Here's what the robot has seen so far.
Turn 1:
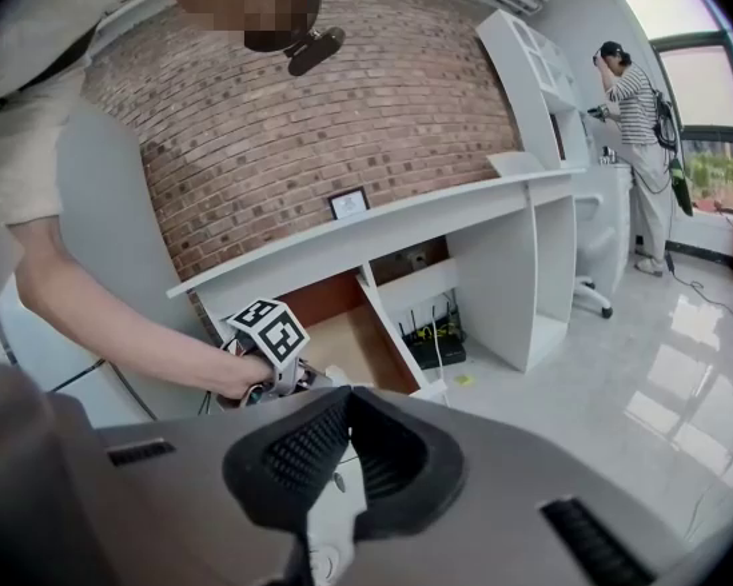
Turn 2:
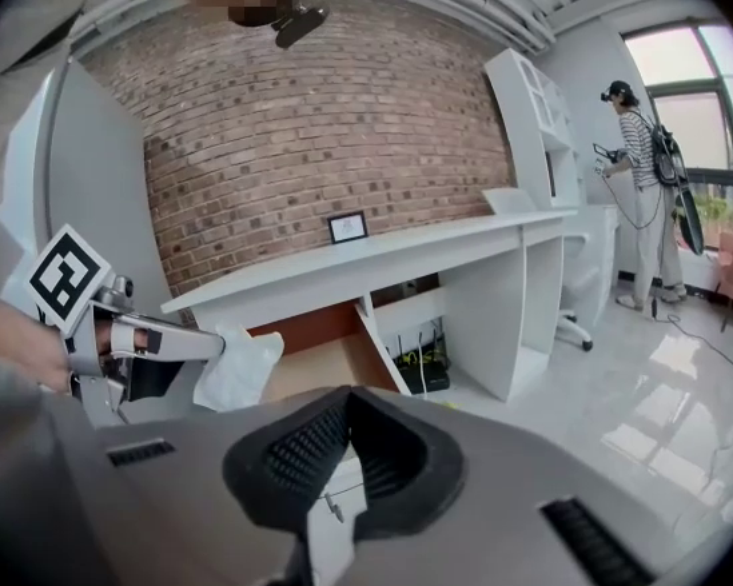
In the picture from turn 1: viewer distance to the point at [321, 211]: 829 mm
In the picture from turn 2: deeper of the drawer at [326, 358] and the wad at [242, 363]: the drawer
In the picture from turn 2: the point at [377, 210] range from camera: 918 mm
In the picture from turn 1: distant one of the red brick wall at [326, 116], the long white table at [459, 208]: the red brick wall
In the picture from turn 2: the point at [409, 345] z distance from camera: 1049 mm
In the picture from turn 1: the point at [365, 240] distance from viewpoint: 363 mm
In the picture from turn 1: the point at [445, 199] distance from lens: 384 mm
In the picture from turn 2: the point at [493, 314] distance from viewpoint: 711 mm
